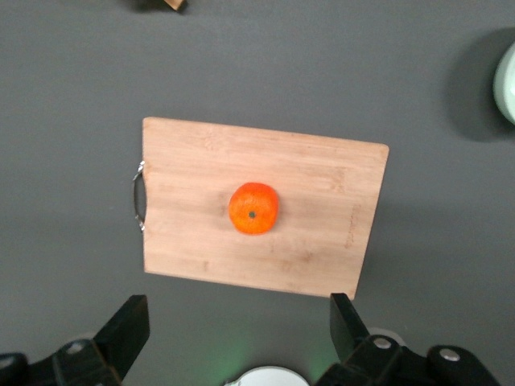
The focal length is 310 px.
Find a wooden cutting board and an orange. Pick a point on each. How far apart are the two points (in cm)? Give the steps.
Wooden cutting board: pixel (326, 178), depth ~ 42.4 cm
Orange: pixel (254, 201), depth ~ 38.6 cm
Difference in the image plane ~ 10.1 cm
Depth difference = 42.4 - 38.6 = 3.8 cm
Total distance = sqrt(difference in the image plane**2 + depth difference**2) = sqrt(10.1**2 + 3.8**2) = 10.8 cm
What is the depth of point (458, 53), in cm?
38.1
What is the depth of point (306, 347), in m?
0.522
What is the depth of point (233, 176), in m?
0.433
